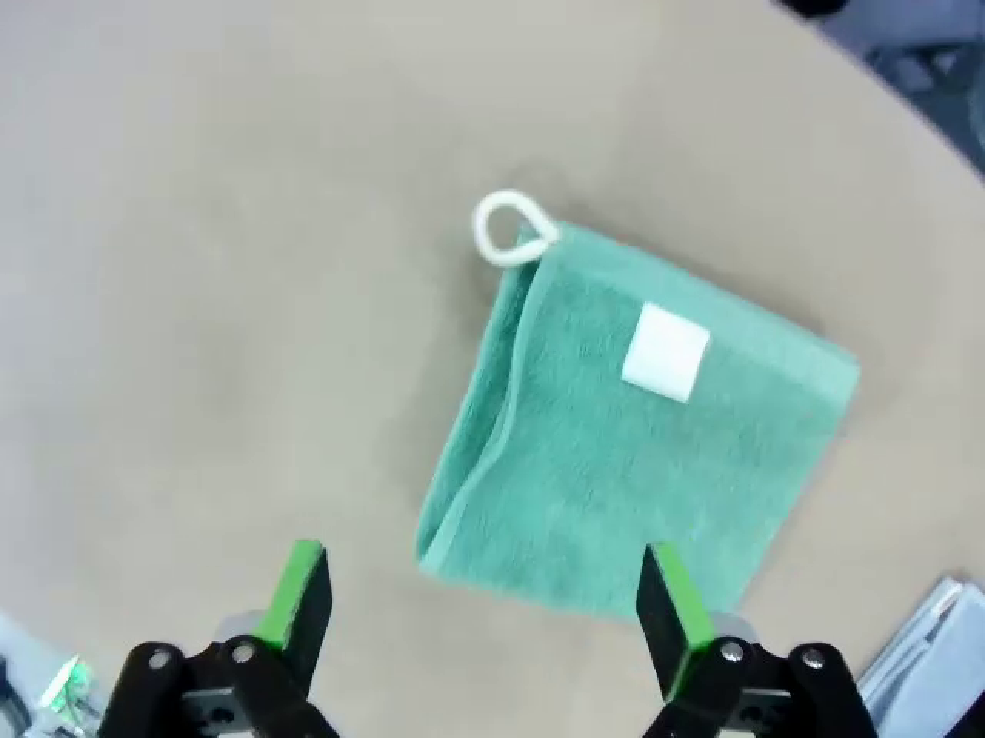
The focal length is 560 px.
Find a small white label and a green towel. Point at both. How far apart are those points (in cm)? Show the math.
Small white label: at (668, 345), depth ≈ 21.5 cm
Green towel: at (570, 468), depth ≈ 23.2 cm
Difference in the image plane ≈ 6.4 cm
Depth difference = 23.2 − 21.5 = 1.7 cm
Distance = √(difference in the image plane² + depth difference²) = √(6.4² + 1.7²) = 6.6 cm
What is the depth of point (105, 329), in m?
0.242
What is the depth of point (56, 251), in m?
0.228
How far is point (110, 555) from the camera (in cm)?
29.1
